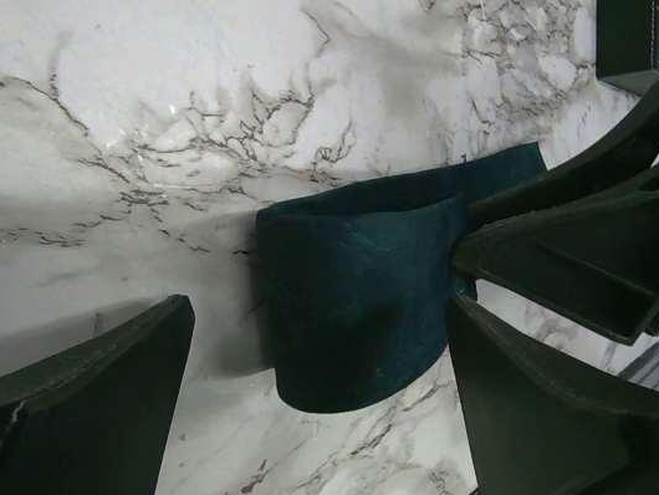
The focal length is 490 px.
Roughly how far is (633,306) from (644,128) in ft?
0.271

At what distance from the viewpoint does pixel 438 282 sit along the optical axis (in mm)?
175

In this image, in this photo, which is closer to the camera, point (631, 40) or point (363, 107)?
point (363, 107)

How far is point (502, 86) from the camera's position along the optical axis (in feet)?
1.023

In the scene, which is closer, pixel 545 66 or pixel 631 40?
pixel 545 66

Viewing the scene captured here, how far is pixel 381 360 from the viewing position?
5.98 inches

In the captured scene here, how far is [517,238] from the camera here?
0.660 ft

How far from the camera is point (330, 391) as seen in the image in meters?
0.150

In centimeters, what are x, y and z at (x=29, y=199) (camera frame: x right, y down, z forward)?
(-7.9, -1.3, 12.9)

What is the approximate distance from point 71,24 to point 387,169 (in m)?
0.142

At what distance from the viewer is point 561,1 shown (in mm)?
373

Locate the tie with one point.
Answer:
(348, 289)

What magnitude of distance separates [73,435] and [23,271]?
64 mm

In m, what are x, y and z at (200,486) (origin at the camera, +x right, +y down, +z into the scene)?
(-0.045, 0.084, 0.170)

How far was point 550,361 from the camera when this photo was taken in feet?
0.305

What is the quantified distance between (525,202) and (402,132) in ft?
0.225

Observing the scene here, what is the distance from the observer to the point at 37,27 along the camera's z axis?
0.128 m

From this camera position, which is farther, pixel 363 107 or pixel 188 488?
pixel 363 107
